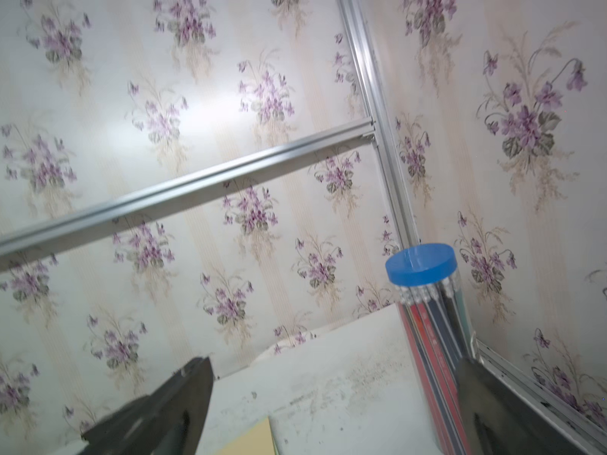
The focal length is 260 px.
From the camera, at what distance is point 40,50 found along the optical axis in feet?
1.75

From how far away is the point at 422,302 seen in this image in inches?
8.93

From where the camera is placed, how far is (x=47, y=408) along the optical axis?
0.60m

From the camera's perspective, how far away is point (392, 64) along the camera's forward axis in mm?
484

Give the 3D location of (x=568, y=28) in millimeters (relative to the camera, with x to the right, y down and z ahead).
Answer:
(232, -163, 200)

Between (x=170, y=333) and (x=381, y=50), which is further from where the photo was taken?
(x=170, y=333)

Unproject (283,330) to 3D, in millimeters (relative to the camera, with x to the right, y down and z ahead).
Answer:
(-43, 235, 631)

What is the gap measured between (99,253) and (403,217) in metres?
0.66

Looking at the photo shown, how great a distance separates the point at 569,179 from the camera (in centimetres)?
23.3

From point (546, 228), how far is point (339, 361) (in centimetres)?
37.6

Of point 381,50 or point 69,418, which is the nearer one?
point 381,50

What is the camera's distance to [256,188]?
1.932 ft

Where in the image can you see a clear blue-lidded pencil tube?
(430,315)

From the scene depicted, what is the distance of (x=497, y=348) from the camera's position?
40.3 cm

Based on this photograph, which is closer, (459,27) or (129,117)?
(459,27)

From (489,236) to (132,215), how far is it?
671 millimetres

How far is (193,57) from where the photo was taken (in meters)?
0.55

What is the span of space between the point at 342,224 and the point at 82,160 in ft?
1.80
